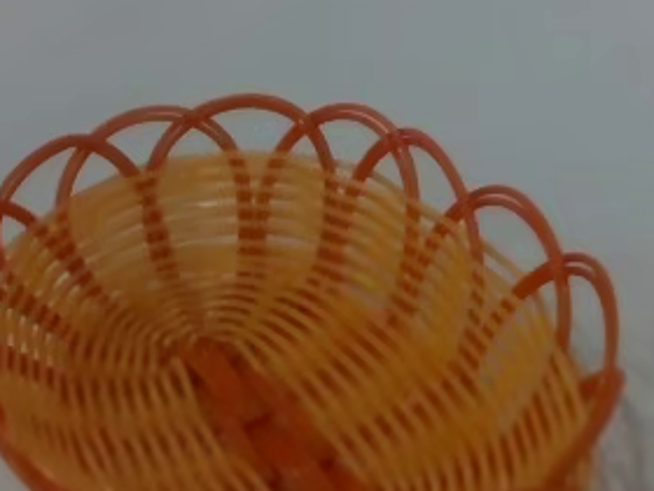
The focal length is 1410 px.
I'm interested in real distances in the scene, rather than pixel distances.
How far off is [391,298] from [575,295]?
0.05m

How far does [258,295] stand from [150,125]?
0.366 feet

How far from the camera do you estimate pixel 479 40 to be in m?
0.53

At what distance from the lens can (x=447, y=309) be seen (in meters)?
0.39

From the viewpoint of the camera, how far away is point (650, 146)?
45.6 centimetres

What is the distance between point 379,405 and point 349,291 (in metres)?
0.05

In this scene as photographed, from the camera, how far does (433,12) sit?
0.55 meters

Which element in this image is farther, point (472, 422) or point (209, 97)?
point (209, 97)

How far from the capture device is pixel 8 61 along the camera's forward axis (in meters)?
0.57

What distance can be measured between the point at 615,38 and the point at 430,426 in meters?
0.21

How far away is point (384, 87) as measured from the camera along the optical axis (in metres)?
0.51

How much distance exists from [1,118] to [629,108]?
0.23 meters

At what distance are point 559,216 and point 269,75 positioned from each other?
13.8 cm

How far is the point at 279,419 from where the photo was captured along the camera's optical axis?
1.195 feet

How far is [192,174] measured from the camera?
1.352 ft

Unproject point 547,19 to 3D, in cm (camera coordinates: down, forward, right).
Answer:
(-8.1, 53.1, 7.9)

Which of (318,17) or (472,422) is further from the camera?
(318,17)

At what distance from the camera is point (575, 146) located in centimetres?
46.2

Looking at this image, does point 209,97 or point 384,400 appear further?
point 209,97

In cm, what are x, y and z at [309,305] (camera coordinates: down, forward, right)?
(1.7, 39.9, -0.5)

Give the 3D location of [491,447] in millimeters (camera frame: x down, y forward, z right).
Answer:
(49, 345, 40)
